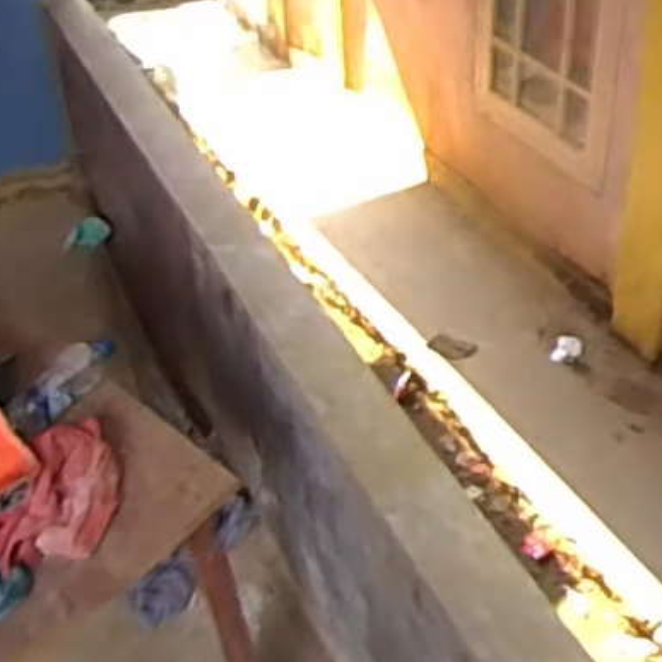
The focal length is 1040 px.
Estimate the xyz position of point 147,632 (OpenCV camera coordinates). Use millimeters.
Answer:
(-313, 515, 1813)

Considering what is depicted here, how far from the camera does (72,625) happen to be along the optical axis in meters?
1.771

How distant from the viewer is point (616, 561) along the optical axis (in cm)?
270.4

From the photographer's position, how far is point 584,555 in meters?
2.693

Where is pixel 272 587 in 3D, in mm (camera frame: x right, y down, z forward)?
(-103, 455, 1872)

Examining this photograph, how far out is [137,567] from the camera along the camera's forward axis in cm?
130.4

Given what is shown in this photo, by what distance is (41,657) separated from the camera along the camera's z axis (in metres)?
1.711

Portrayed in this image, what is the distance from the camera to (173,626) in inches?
70.79

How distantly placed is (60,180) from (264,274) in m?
1.344

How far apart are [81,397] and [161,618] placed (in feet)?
1.852

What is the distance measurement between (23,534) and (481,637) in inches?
21.46

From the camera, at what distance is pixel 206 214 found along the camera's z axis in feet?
6.095

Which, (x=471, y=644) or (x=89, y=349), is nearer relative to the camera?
(x=471, y=644)

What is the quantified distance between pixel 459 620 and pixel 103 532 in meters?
0.443

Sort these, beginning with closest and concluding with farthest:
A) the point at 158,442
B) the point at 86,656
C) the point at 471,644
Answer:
the point at 471,644 → the point at 158,442 → the point at 86,656

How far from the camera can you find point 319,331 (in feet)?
5.204

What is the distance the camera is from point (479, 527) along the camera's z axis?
124.7 cm

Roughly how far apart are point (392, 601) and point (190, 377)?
1.007m

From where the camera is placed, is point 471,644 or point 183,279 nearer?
point 471,644

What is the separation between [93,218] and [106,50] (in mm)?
478

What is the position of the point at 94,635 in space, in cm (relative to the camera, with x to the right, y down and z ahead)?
(-39.7, 51.2, 178.5)

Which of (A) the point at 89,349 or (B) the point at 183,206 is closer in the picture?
(A) the point at 89,349

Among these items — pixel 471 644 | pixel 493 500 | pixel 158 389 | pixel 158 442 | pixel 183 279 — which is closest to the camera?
pixel 471 644
